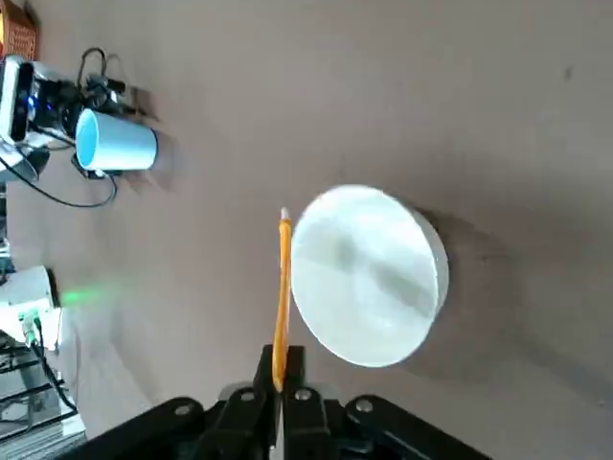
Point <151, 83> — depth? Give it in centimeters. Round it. About 52cm
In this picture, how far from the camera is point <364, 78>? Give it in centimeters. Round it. About 28cm
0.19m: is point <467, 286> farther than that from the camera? Yes
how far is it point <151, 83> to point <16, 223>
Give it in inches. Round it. About 44in
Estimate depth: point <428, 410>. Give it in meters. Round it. About 0.27m
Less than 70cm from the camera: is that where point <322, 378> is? Yes
